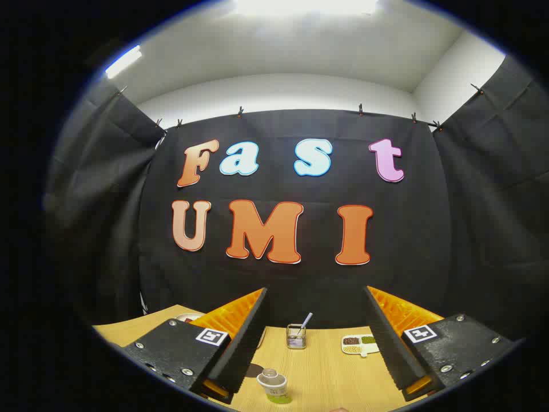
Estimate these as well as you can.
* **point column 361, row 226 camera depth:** 27.4 inches
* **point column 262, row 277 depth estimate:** 28.9 inches
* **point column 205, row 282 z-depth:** 31.8 inches
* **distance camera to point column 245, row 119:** 40.4 inches
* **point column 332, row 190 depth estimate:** 30.2 inches
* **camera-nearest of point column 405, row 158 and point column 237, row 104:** point column 405, row 158
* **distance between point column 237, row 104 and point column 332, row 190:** 47.1 inches
